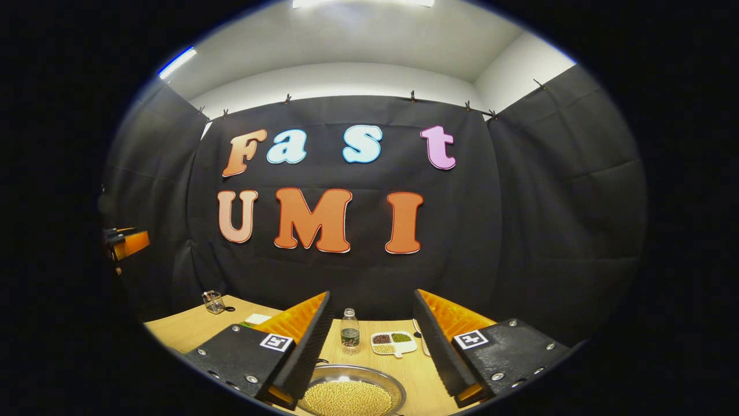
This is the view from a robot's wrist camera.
How far does pixel (x=523, y=182) lie from the point of view of this shot? A rough figure will do.
It's 69cm away.
From this vantage point, how far off is pixel (x=231, y=233)? A rough figure will do.
72cm.
How much distance separates the camera from pixel (x=325, y=223)? A rough figure will do.
Close to 78cm.
Kindly provide the distance between pixel (x=316, y=201) and pixel (x=325, y=223). A rough figure will do.
Best guess: 12cm.
Between pixel (x=231, y=233) and pixel (x=348, y=177), what's the distance? A rough figure will do.
roughly 66cm
Depth estimate for pixel (x=474, y=138), please. A rough figure will do.
It's about 89cm away.
